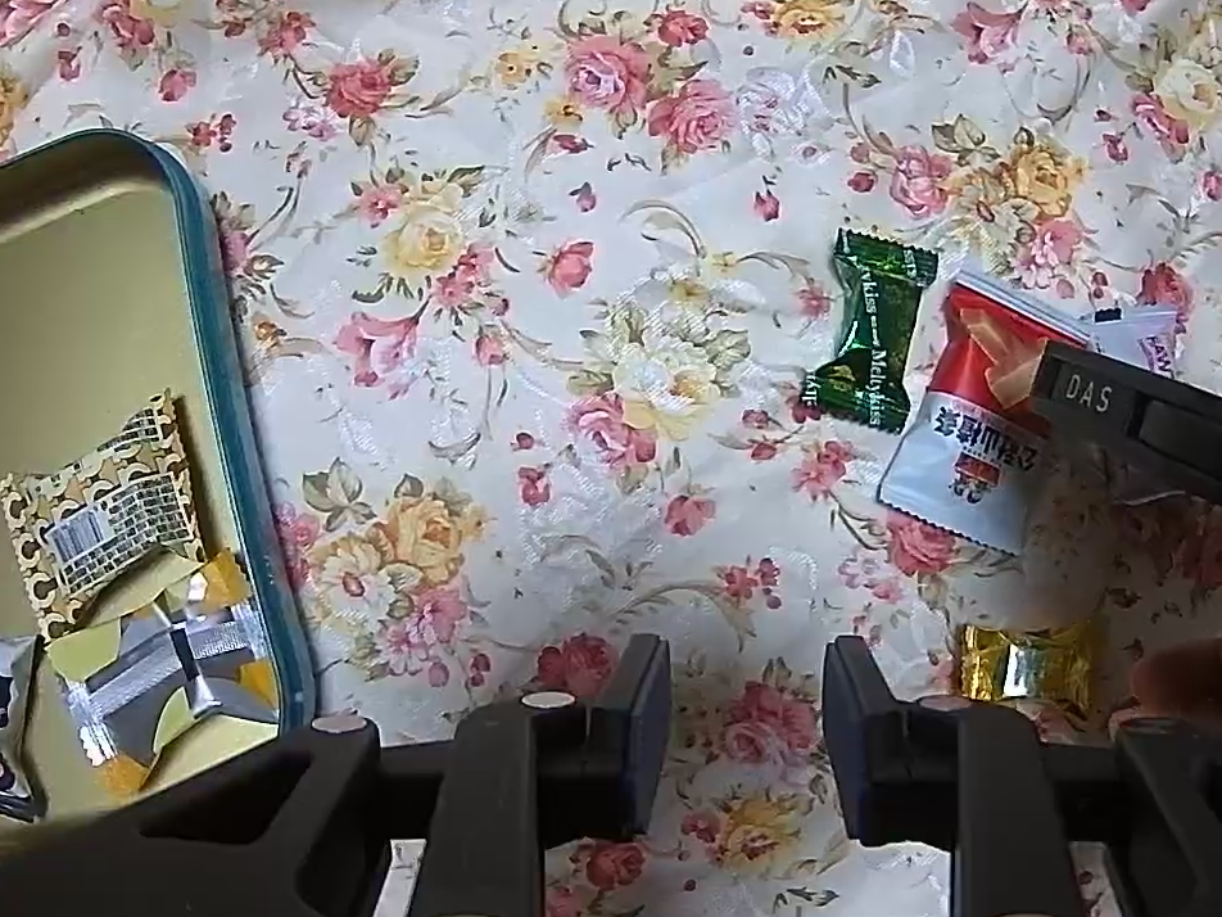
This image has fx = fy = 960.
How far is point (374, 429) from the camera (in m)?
0.260
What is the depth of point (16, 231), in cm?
24.2
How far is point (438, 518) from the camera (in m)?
0.260
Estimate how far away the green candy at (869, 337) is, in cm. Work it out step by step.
Physical size ≈ 5.6 cm
Edges: (851, 420), (892, 241)
Apparent size = √((892 - 851)² + (420 - 241)²) = 184 px
Depth = focal length × physical size / apparent size = 960 × 5.6 / 184 = 29.2 cm
